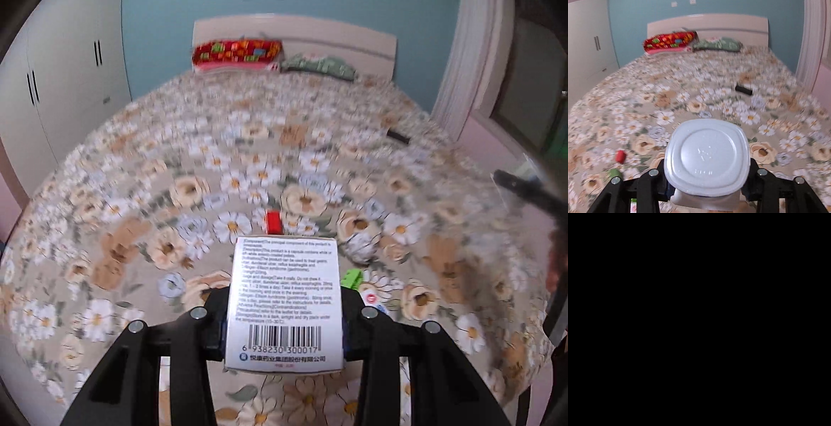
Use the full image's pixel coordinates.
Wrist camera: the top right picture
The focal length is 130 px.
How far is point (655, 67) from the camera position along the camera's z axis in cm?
111.4

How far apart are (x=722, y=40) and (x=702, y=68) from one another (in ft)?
2.295

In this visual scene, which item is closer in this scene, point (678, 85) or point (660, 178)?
point (660, 178)

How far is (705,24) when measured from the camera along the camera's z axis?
1.563 m

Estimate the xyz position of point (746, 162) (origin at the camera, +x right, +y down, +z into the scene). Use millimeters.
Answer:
(24, 28, 59)

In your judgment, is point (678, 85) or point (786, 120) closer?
point (786, 120)

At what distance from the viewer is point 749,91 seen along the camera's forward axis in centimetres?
58.1

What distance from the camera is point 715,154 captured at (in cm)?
6.1

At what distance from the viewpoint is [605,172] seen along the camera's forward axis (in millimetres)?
301

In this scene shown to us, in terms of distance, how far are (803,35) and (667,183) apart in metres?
2.099

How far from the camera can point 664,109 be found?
547 millimetres

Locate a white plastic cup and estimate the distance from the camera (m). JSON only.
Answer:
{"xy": [708, 157], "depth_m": 0.061}

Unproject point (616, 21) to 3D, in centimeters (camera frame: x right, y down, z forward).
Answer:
(-157.8, -162.8, 170.2)

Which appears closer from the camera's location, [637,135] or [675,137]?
[675,137]

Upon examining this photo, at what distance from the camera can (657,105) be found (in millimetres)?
581

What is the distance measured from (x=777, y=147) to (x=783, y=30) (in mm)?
1820

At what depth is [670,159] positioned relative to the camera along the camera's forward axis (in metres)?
0.065

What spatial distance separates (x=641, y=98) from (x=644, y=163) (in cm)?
41.7
